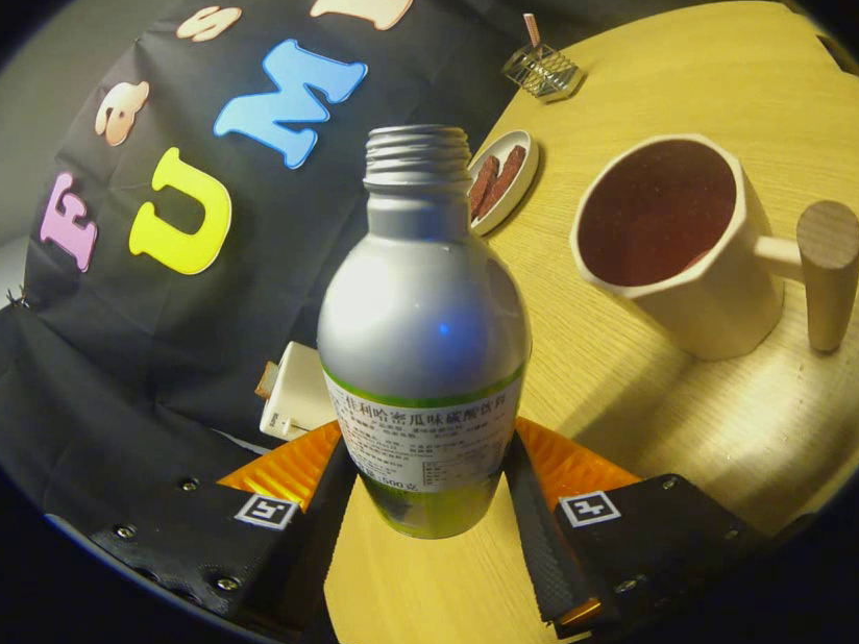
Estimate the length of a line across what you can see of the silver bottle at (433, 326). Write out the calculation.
Actual size ~ 5.6 cm
Edge pixels: (322, 361), (520, 299)
Apparent size = sqrt((520 - 322)**2 + (361 - 299)**2) = 207 px
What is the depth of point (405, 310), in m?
0.08
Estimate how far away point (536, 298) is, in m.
0.30
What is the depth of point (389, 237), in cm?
8.5
